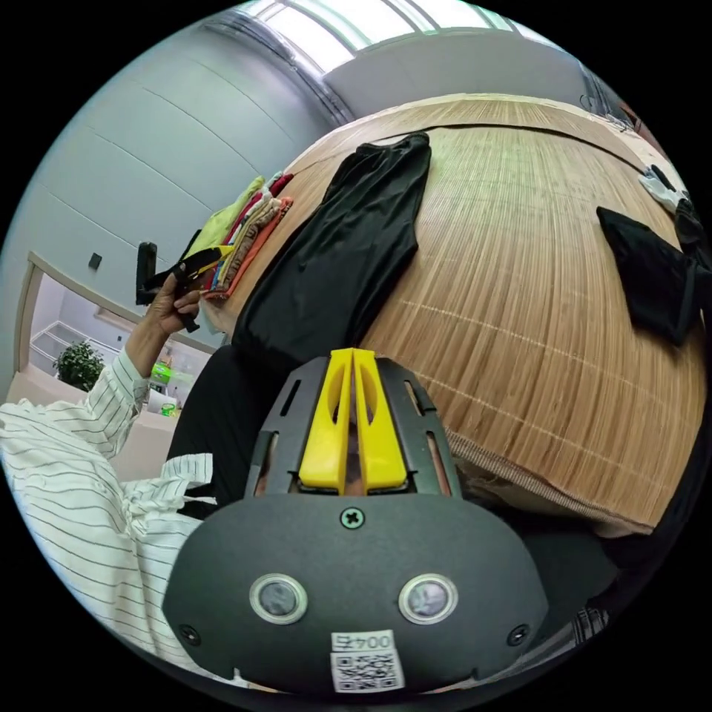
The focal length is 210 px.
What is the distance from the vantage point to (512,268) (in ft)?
0.566

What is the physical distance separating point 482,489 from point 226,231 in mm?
787

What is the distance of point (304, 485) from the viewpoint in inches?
2.33

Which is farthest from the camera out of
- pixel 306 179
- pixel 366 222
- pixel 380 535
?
pixel 306 179

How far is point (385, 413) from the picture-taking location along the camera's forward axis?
0.263ft

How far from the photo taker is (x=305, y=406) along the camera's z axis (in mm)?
82

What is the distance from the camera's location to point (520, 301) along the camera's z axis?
16.1 cm

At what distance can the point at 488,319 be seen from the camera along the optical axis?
173 millimetres

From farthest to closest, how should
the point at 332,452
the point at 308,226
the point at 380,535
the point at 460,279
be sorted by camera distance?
1. the point at 308,226
2. the point at 460,279
3. the point at 332,452
4. the point at 380,535

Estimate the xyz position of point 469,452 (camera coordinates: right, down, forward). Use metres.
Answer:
(0.092, 0.075, 0.148)

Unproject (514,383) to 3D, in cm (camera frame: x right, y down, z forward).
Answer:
(13.3, 1.8, 14.6)

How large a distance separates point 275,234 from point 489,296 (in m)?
0.603

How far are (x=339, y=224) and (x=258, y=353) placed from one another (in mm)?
288

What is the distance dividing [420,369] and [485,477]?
12.2 centimetres

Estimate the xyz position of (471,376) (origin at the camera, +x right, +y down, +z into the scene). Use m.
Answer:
(0.100, 0.013, 0.167)

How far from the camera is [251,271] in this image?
50.6 cm

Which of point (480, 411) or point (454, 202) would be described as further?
point (454, 202)

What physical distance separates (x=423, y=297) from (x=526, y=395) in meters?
0.144

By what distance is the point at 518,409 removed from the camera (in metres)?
0.138

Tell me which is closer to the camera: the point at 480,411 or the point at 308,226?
the point at 480,411

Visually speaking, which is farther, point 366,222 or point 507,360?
point 366,222

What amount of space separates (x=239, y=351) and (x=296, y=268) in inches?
8.50

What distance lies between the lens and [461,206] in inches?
9.01
